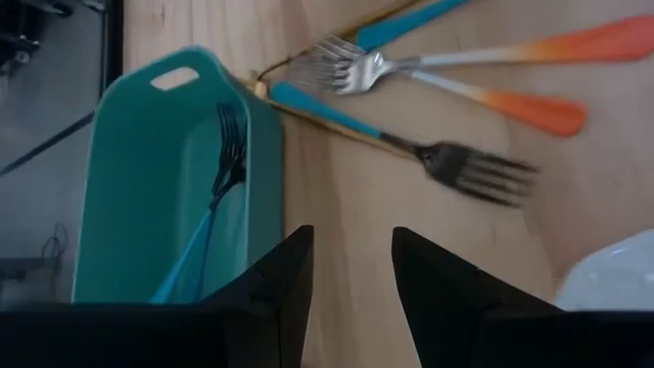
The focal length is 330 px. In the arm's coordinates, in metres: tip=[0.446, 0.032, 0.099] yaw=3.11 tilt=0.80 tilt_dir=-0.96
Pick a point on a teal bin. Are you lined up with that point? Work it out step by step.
Teal bin: pixel (155, 143)
Where the gripper would land if it went straight down: (439, 258)
Offset right in the picture ≈ -0.225 m
Offset up in the picture ≈ 0.105 m
Picture right, in the arm's axes = (cos(yaw), sin(yaw)) = (cos(3.11), sin(3.11)) = (-1.000, 0.032)
Picture up, in the arm's axes = (-sin(yaw), cos(yaw)) = (-0.032, -1.000)
Move = offset right × picture right + offset up × picture up = -0.225 × (-1.000, 0.032) + 0.105 × (-0.032, -1.000) = (0.222, -0.112) m
Target = tip + move = (0.446, 0.032) + (0.222, -0.112) = (0.668, -0.080) m
Length of the move = √(0.222² + (-0.112)²) = 0.249 m
Lined up (within 0.02 m)? 0.249 ≥ 0.02, so no
